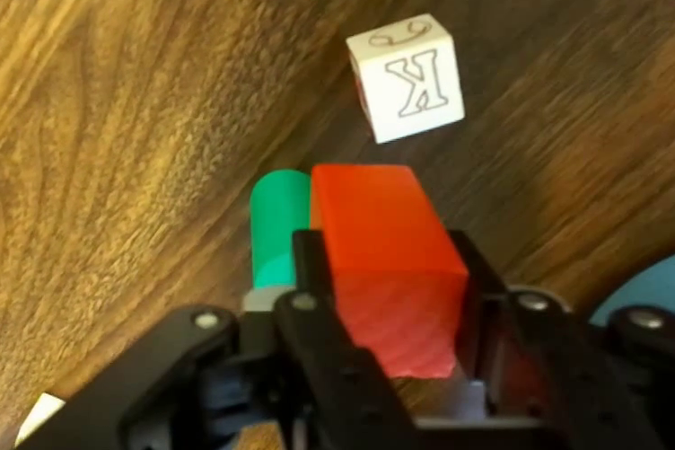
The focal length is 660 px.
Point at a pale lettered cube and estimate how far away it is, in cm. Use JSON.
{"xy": [409, 81], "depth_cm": 21.2}
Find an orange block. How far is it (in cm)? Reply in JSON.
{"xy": [393, 228], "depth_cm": 15.4}
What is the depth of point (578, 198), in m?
0.270
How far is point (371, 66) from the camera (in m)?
0.210
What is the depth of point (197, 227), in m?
0.273
